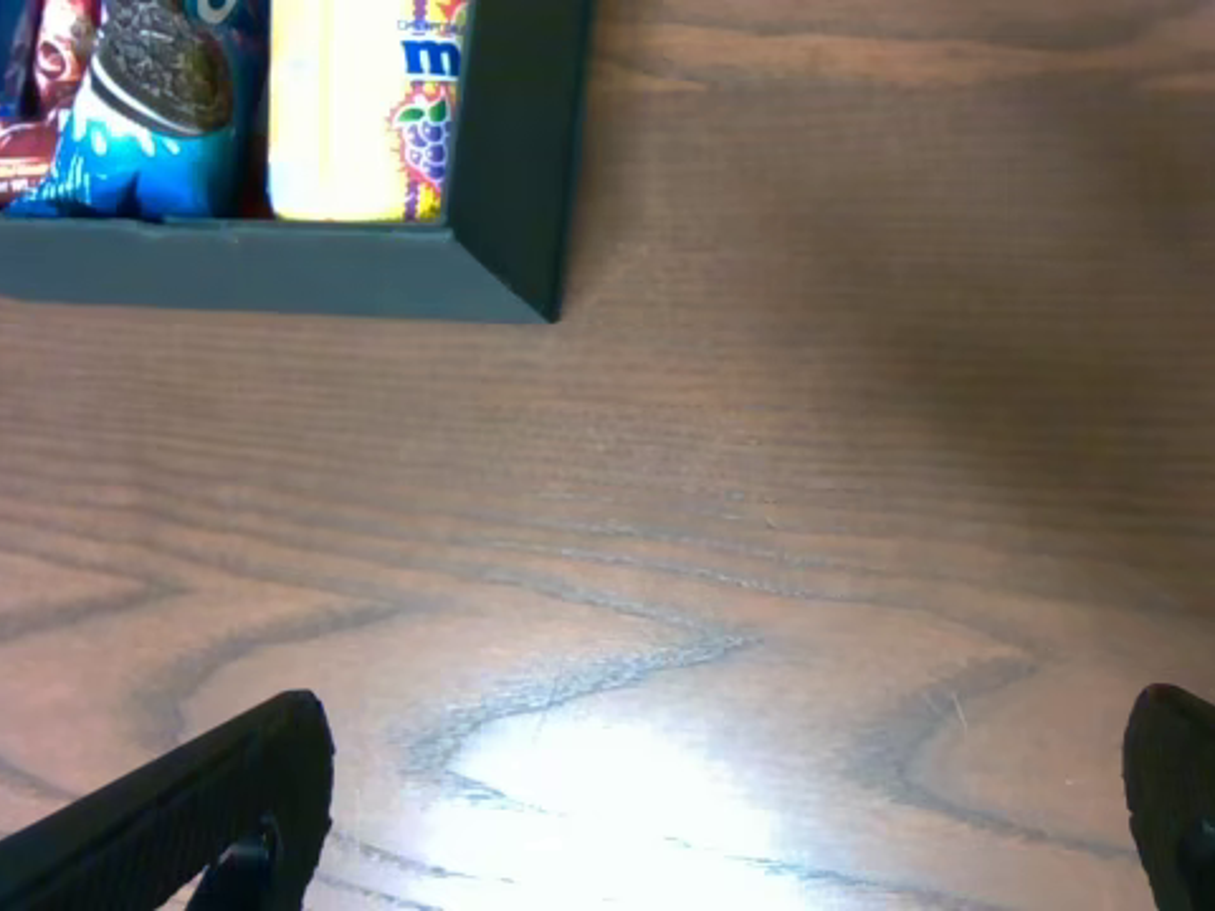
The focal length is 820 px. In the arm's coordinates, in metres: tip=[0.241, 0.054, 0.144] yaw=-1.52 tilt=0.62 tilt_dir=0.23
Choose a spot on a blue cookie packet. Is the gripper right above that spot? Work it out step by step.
Blue cookie packet: at (163, 110)
Where the gripper would land: (783, 658)
Error right in the picture ≈ -0.159 m
Error up in the picture ≈ 0.144 m
Picture right, in the arm's axes = (cos(yaw), sin(yaw)) = (cos(-1.52), sin(-1.52)) = (0.051, -0.999)
Picture up, in the arm's axes = (-sin(yaw), cos(yaw)) = (0.999, 0.051)
Move = error right × picture right + error up × picture up = -0.159 × (0.051, -0.999) + 0.144 × (0.999, 0.051) = (0.136, 0.166) m
Target = tip + move = (0.241, 0.054) + (0.136, 0.166) = (0.377, 0.220) m
Length of the move = √(0.136² + 0.166²) = 0.215 m
Lined up (within 0.02 m)? 0.215 ≥ 0.02, so no
